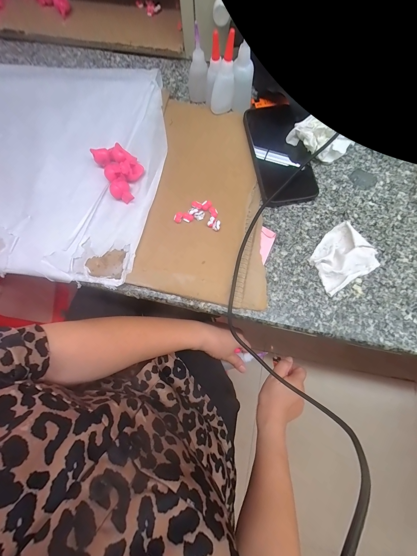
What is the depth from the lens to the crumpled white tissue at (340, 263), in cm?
29.6
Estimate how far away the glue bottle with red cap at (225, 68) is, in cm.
32.6
